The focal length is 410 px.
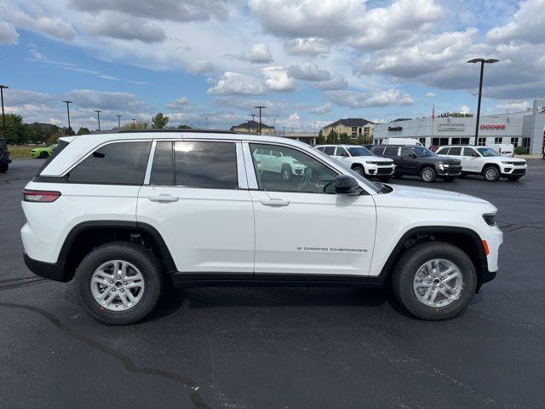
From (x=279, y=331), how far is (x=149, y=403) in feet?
4.56

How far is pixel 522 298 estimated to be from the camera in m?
4.63

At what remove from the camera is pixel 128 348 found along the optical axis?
3.47 m

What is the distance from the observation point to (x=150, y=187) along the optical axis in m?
3.79

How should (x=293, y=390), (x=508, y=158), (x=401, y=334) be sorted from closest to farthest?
(x=293, y=390)
(x=401, y=334)
(x=508, y=158)

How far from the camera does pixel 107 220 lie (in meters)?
3.70

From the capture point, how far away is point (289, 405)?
2.75 m

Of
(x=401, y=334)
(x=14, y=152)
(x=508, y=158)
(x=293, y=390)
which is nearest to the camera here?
(x=293, y=390)

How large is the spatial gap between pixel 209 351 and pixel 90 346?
1035 millimetres

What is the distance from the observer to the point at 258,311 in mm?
4234

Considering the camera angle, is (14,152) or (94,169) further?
(14,152)

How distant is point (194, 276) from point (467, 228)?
261 centimetres

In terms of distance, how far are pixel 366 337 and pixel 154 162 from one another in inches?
100

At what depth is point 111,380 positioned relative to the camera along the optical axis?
9.88 feet

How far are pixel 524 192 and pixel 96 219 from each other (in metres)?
16.3

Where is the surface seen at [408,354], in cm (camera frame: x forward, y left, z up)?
(342, -114, -125)

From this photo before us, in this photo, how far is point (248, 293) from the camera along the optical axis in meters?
4.74

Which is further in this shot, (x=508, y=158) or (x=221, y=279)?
(x=508, y=158)

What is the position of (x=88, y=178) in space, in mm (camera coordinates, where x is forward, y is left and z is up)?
(3814, 1714, 243)

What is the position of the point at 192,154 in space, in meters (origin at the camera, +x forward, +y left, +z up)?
(3.91, 0.76, 0.48)

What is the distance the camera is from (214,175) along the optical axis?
12.6ft

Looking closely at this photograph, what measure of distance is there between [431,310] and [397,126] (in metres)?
77.1
